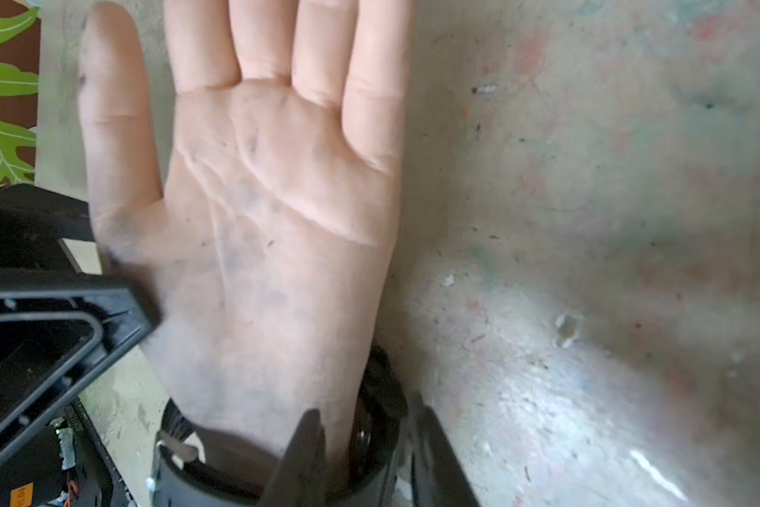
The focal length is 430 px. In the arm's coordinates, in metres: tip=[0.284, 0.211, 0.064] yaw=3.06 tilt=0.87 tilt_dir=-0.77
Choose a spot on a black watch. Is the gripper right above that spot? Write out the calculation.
Black watch: at (204, 505)
Going straight down, the gripper lands at: (483, 366)
Error right in the picture ≈ -0.040 m
Error up in the picture ≈ -0.024 m
Picture right, in the arm's axes = (cos(yaw), sin(yaw)) = (cos(3.06), sin(3.06)) = (-0.997, 0.082)
Picture up, in the arm's axes = (-sin(yaw), cos(yaw)) = (-0.082, -0.997)
Move = error right × picture right + error up × picture up = -0.040 × (-0.997, 0.082) + (-0.024) × (-0.082, -0.997) = (0.042, 0.021) m
Goal = tip + move = (0.284, 0.211) + (0.042, 0.021) = (0.326, 0.232) m
Distance to move = √(0.042² + 0.021²) = 0.047 m
Lined up (within 0.02 m)? 0.047 ≥ 0.02, so no
